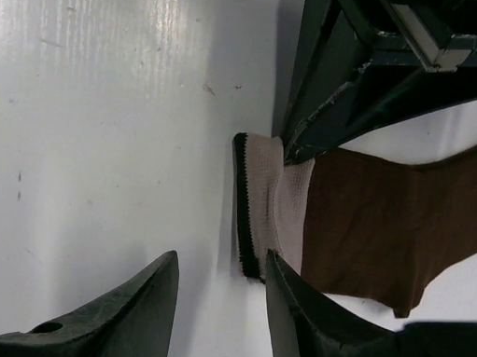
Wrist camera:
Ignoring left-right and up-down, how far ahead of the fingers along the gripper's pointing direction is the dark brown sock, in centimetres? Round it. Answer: 6 centimeters in the pointing direction.
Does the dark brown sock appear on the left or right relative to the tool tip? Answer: Right, as far as I can tell.
